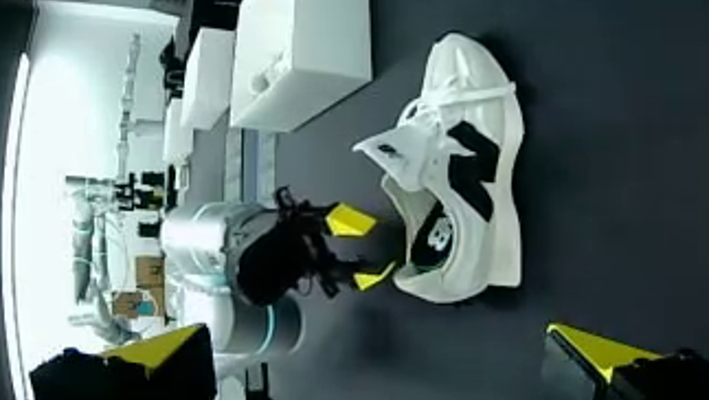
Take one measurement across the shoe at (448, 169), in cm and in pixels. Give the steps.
Physical size ≈ 14.1 cm
Opposite edges: (383, 187), (516, 151)
Size in pixels = √((516 − 383)² + (187 − 151)²) = 138 px
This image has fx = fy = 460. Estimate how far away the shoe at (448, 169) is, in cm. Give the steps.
Distance from the camera = focal length × physical size ÷ size in pixels = 460 × 14.1 ÷ 138 = 47.0 cm
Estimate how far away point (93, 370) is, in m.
0.071
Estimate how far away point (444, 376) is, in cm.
53.3
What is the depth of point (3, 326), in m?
3.323
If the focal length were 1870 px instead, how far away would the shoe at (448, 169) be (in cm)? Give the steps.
Distance from the camera = focal length × physical size ÷ size in pixels = 1870 × 14.1 ÷ 138 = 191.1 cm
